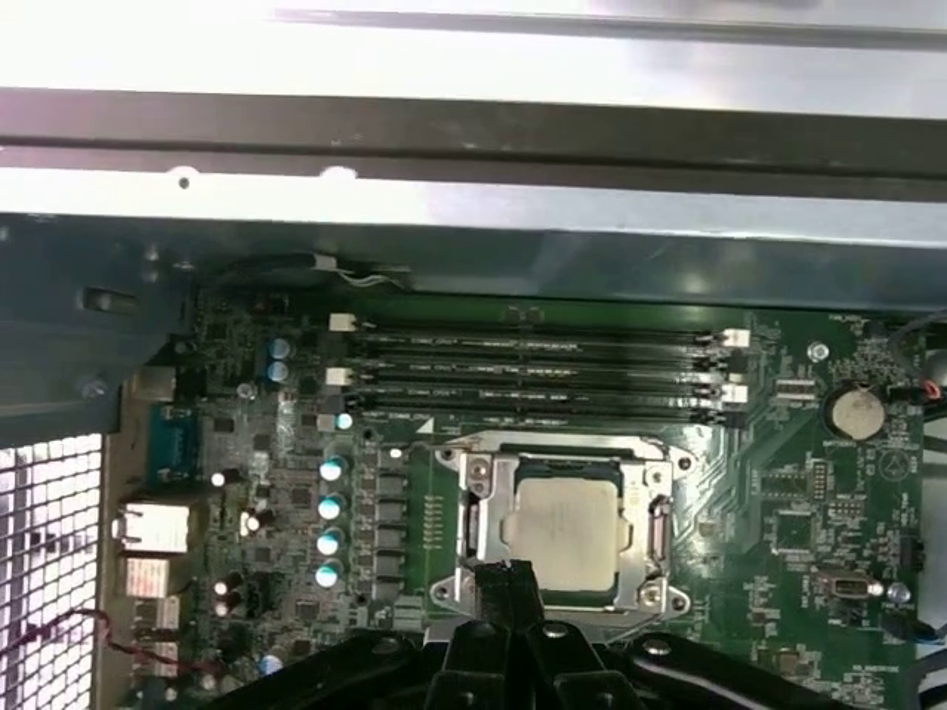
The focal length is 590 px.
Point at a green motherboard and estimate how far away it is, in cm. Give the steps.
Pixel: (349, 413)
Edges: (224, 486), (920, 507)
Apparent size = √((920 − 224)² + (507 − 486)²) = 696 px
Physical size ≈ 27.8 cm
Distance from the camera = focal length × physical size / apparent size = 590 × 27.8 / 696 = 23.6 cm
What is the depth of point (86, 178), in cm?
8.7
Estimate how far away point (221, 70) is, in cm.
26.0
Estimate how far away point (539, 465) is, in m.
0.229
